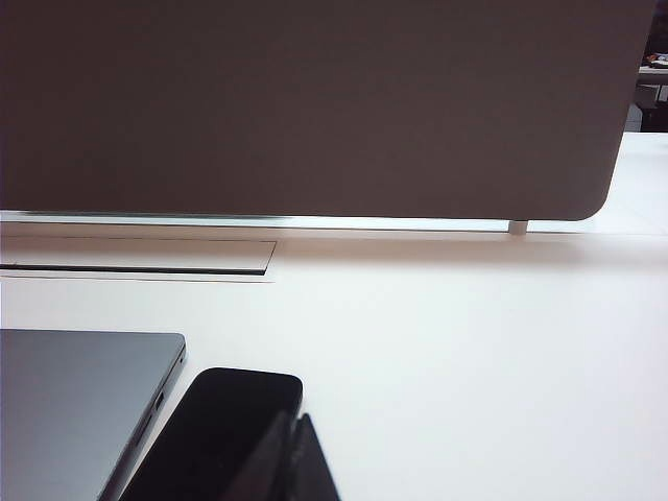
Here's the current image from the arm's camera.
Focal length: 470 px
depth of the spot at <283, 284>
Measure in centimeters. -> 50.6 cm
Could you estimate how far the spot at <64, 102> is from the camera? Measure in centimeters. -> 56.5 cm
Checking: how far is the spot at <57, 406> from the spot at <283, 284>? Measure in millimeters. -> 240 mm
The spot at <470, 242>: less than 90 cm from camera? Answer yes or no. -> yes
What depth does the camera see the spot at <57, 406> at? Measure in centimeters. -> 31.2 cm
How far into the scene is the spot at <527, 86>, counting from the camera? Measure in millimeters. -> 533 mm
